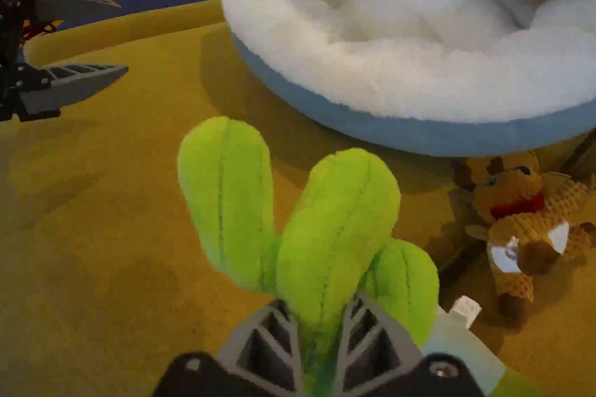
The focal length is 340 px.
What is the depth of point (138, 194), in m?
0.299
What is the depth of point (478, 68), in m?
0.246
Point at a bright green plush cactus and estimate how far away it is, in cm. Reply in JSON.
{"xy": [301, 232], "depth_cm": 10.3}
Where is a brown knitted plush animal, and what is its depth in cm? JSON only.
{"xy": [526, 232], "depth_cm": 25.6}
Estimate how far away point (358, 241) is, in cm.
10.6
